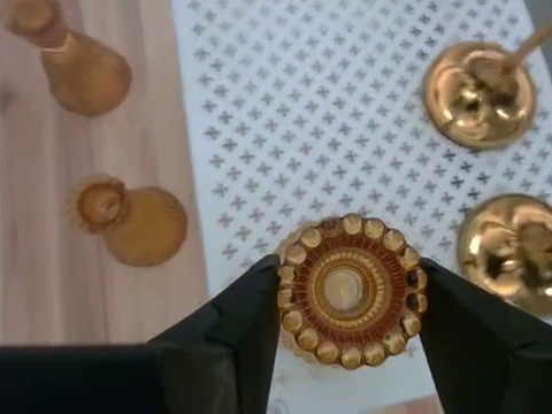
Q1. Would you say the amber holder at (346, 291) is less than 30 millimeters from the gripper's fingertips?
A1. Yep

